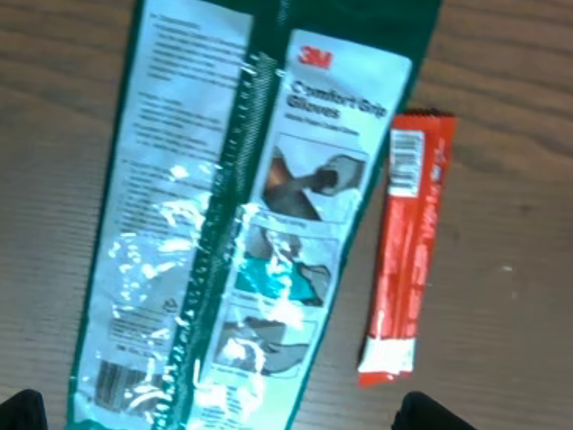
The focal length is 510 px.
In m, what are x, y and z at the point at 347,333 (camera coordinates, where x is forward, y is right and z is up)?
(0.305, 0.035, -0.070)

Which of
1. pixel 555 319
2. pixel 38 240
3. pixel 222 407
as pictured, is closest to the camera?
pixel 38 240

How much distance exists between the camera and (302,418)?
0.319 metres

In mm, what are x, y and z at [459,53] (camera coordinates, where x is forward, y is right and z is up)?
(265, 83, 78)

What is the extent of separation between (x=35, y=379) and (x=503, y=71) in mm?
311

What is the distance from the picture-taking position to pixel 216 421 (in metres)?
0.295

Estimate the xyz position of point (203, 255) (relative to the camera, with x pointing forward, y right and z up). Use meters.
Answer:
(0.265, -0.044, -0.022)

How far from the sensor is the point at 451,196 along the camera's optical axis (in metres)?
0.287

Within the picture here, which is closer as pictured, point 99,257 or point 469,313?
point 99,257

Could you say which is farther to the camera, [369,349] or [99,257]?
[369,349]

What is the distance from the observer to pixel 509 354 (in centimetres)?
32.2

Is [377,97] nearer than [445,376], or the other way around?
[377,97]

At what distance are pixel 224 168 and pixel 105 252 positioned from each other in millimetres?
78

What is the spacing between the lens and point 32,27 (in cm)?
23.2

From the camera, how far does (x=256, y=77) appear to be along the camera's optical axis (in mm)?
241

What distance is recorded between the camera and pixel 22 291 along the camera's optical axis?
0.885 feet

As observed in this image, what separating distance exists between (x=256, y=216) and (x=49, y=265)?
120 millimetres

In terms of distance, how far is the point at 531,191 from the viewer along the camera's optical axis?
0.292m

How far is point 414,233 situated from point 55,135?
19.4 cm

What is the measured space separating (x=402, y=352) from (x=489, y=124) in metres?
0.133

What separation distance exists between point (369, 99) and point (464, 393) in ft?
0.640

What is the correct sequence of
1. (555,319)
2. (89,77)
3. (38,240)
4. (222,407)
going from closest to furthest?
(89,77) → (38,240) → (222,407) → (555,319)

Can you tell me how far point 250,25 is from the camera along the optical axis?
23.7 centimetres
